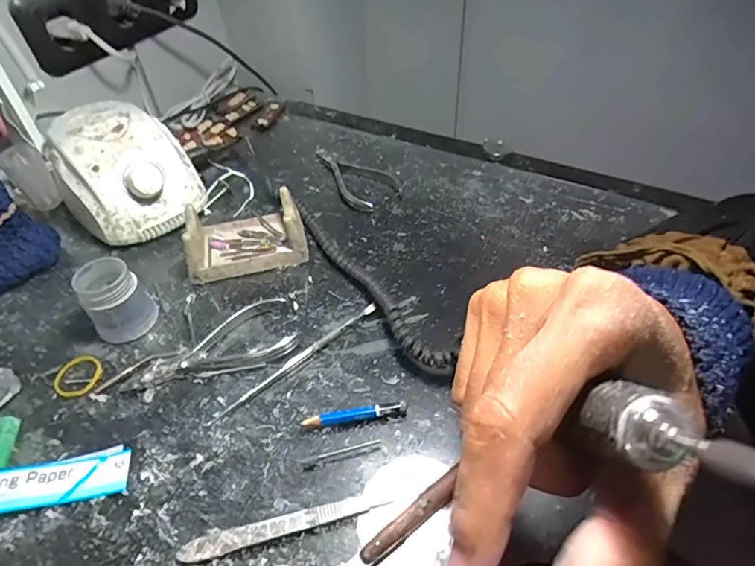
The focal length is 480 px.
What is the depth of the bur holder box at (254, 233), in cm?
41.2
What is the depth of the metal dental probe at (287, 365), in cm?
33.5
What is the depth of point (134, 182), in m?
0.407
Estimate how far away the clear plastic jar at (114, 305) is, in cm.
35.3
